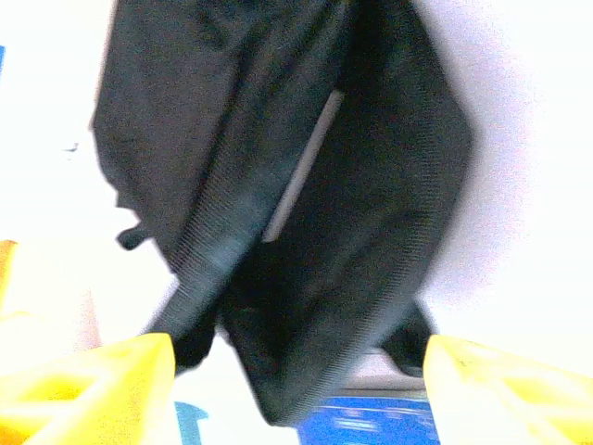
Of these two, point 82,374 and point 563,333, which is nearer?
point 82,374

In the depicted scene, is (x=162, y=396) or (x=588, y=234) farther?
(x=588, y=234)

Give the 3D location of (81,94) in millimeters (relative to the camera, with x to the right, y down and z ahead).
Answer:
(-366, -220, 617)

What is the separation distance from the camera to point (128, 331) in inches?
22.51

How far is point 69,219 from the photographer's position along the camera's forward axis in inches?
29.05

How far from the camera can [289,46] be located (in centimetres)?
21.5

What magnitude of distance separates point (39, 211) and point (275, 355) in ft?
2.29

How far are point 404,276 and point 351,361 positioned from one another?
4.7cm

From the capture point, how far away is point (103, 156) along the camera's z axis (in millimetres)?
406

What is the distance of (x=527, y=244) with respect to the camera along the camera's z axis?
18.7 centimetres

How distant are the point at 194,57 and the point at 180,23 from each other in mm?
35

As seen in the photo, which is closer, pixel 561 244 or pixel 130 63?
pixel 561 244

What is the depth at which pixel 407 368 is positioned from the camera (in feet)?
0.69

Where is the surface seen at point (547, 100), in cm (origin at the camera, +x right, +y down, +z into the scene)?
(12.5, -6.0, 17.8)

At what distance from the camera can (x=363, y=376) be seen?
0.26 m

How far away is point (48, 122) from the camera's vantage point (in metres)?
0.67

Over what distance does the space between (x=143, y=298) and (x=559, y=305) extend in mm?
496
